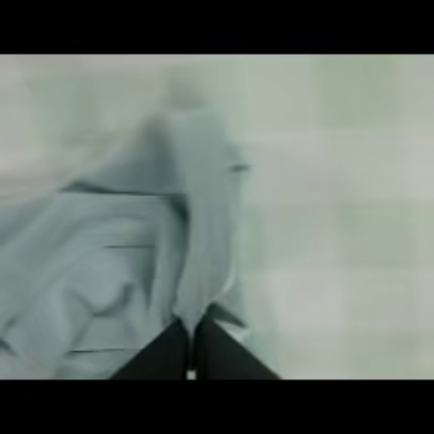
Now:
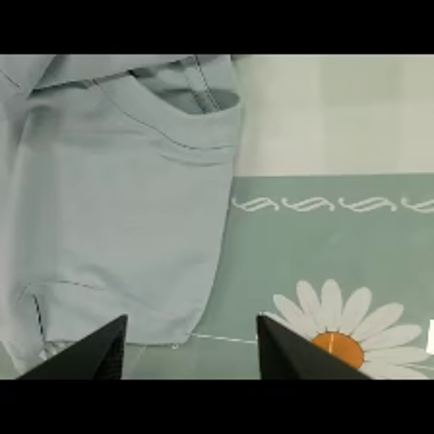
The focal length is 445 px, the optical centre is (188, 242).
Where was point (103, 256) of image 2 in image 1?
out of view
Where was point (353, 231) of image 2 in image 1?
out of view
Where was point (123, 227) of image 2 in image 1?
out of view
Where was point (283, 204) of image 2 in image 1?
out of view
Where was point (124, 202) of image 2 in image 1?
out of view
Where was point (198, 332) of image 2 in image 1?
out of view
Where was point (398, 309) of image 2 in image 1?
out of view
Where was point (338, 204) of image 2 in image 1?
out of view
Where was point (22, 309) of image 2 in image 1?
out of view
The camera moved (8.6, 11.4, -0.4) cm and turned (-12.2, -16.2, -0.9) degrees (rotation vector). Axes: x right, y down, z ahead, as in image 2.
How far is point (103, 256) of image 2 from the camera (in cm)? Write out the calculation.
In image 1: out of view, so can't triangulate
Depth ≈ 37.5 cm
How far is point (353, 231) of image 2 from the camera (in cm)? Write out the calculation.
In image 1: out of view, so can't triangulate
Depth ≈ 28.3 cm
